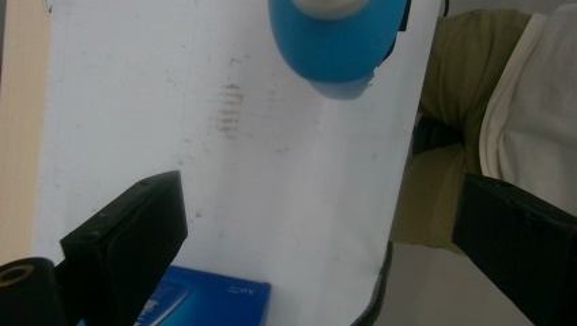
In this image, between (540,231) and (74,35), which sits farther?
(74,35)

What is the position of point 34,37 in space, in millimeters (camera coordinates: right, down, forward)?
(-348, -173, 402)

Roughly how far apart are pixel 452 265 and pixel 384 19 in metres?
1.193

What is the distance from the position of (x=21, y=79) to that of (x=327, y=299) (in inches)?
20.77

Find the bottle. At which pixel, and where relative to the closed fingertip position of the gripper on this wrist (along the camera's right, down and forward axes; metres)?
[334,41], offset (0.006, -0.050, -0.011)

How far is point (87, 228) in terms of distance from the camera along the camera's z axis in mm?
63

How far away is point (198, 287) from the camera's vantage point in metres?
0.381

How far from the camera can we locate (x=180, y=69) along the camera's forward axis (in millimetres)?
393

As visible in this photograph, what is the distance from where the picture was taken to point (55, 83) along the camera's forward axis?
0.409 meters

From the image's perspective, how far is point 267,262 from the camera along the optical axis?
0.409m

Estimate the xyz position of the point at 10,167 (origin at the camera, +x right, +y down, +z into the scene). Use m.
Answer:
(-0.408, 0.006, 0.429)

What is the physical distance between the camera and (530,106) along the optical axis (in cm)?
39.7

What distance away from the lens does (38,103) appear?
0.414 metres

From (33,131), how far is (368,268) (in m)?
0.510

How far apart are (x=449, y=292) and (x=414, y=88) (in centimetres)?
101.0

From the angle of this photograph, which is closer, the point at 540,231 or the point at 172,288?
the point at 540,231

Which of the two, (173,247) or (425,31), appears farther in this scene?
(425,31)

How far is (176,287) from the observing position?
375 mm
